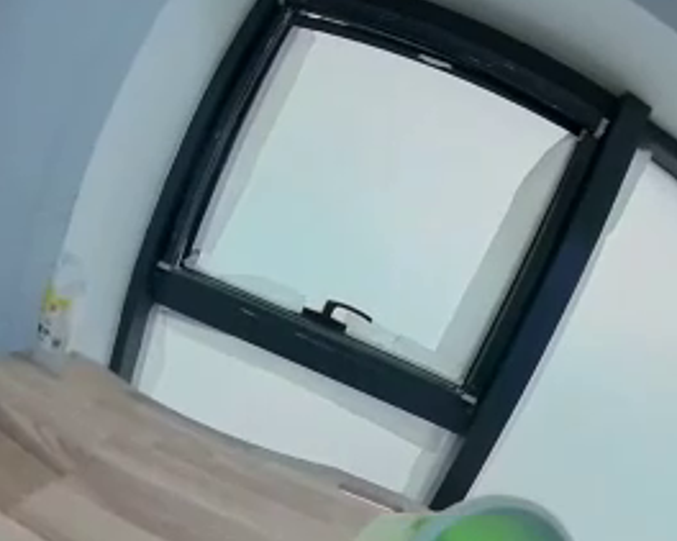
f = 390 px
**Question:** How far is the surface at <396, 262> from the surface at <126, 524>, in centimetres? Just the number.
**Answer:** 79.4

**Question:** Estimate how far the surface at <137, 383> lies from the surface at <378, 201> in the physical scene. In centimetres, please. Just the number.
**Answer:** 78.9

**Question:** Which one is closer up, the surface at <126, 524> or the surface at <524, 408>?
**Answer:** surface at <126, 524>

